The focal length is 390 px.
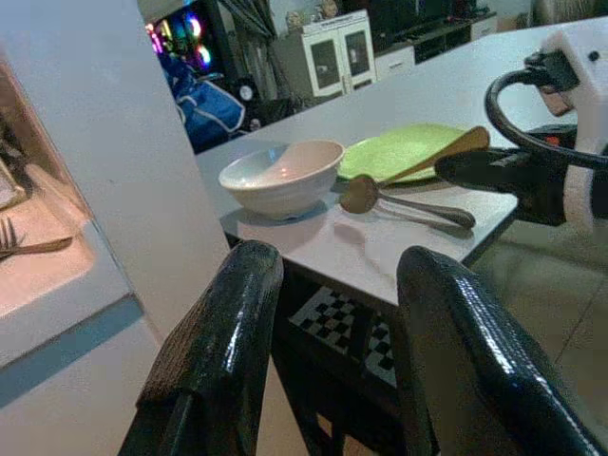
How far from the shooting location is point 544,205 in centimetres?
22.6

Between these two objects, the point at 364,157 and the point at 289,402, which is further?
the point at 364,157

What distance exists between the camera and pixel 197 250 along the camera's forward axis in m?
0.331

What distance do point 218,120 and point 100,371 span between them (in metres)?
0.747

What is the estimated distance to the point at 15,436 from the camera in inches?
11.22

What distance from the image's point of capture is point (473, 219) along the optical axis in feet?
1.160

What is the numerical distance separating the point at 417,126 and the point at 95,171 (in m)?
0.507

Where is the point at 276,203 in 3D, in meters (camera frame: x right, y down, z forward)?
(-0.035, -0.028, 0.421)

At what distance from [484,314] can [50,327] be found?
11.87 inches

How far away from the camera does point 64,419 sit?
0.304m

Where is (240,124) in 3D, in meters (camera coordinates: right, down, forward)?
(-0.180, -0.274, 1.017)

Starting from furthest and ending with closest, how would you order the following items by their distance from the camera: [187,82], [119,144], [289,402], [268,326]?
[187,82] > [289,402] > [119,144] > [268,326]

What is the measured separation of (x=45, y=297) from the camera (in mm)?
266

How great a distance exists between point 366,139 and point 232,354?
647 millimetres

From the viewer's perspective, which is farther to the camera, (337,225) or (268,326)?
(337,225)

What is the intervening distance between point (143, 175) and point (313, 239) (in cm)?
18.3

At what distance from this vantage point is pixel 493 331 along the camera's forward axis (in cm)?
6.3

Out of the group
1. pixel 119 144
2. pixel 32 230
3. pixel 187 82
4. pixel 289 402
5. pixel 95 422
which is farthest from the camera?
pixel 187 82

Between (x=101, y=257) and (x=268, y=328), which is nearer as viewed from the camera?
(x=268, y=328)

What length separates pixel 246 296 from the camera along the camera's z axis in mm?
73

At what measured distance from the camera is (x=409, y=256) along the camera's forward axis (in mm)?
95

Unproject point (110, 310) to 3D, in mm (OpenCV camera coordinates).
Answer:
(-157, 64, 305)

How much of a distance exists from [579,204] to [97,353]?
0.348m
